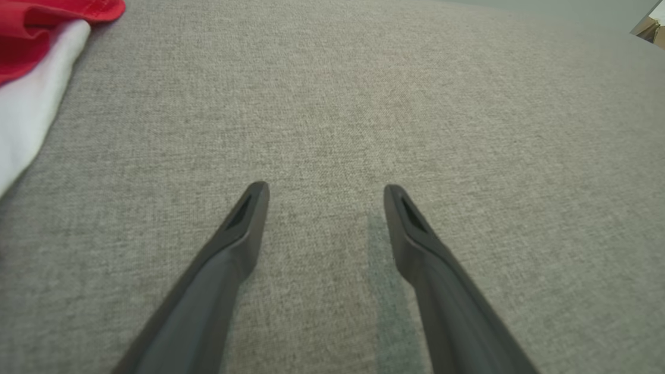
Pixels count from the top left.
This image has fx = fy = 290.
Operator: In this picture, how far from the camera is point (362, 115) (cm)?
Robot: 13.2
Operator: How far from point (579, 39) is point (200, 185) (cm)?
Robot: 36.4
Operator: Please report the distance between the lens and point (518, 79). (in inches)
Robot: 7.3
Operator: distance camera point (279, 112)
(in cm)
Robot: 12.2
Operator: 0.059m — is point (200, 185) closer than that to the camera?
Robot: no
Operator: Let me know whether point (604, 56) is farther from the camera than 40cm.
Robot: no
